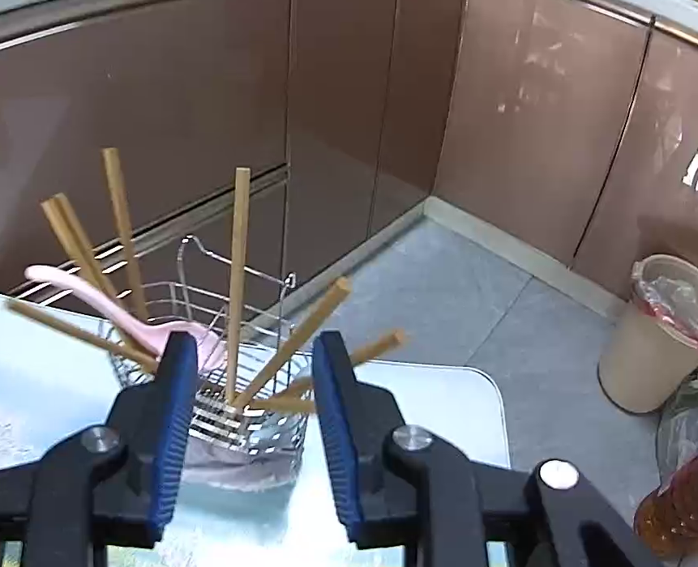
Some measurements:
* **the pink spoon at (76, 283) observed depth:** 28.4 cm.
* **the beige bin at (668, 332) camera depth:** 83.6 cm.
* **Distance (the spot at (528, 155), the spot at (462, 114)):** 20.4 cm.
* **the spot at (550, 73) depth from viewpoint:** 99.7 cm.
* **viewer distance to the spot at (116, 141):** 52.8 cm.
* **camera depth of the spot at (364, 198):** 109.8 cm.
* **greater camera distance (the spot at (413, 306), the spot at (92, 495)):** The spot at (413, 306).
